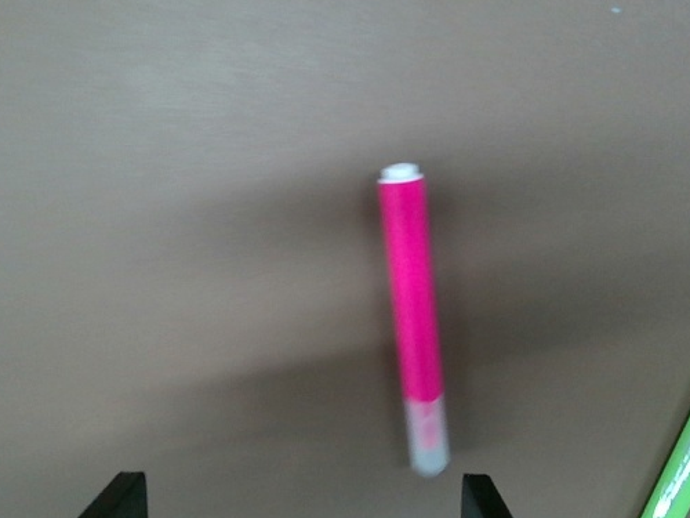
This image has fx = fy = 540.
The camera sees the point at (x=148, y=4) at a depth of 19.3 cm.
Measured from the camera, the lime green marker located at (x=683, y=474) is 23.8 cm away.
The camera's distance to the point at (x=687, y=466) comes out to 23.7 cm.
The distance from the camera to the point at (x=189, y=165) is 20.7 cm.
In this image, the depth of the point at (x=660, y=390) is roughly 23.8 cm.
